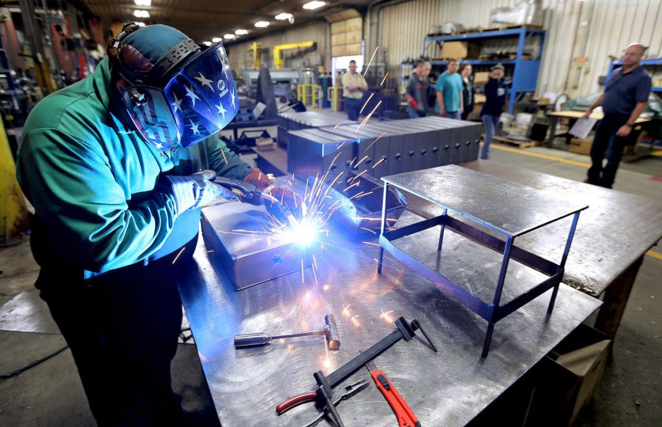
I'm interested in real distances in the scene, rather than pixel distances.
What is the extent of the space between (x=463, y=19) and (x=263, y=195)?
945 centimetres

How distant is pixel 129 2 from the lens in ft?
36.7

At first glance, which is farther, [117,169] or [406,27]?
[406,27]

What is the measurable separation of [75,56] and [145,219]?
33.4 ft

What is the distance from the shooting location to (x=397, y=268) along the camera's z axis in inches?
59.2

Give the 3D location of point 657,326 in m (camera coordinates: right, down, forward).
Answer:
(2.19, 0.76, 2.35)

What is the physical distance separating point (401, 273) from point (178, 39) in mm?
1158

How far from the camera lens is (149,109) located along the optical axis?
3.34ft

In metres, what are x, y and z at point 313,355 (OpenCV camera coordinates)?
(-0.05, 0.42, 1.05)

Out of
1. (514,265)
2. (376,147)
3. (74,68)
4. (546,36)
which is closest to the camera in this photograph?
(514,265)

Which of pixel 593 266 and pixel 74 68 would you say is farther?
pixel 74 68

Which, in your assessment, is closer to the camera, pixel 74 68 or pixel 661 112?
pixel 661 112

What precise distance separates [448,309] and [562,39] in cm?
841

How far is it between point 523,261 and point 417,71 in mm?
5847

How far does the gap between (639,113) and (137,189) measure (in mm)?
5219

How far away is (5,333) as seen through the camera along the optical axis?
2.40 meters

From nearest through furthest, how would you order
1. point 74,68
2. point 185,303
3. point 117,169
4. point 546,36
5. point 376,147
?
point 117,169
point 185,303
point 376,147
point 546,36
point 74,68

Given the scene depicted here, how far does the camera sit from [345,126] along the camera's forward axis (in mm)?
2529

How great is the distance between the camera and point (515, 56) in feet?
25.2

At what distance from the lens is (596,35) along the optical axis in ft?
22.2

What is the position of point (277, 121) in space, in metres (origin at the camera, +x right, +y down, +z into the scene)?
(-0.61, -1.04, 3.98)

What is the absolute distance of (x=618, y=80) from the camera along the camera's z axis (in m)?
4.26

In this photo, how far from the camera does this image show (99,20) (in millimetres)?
15266
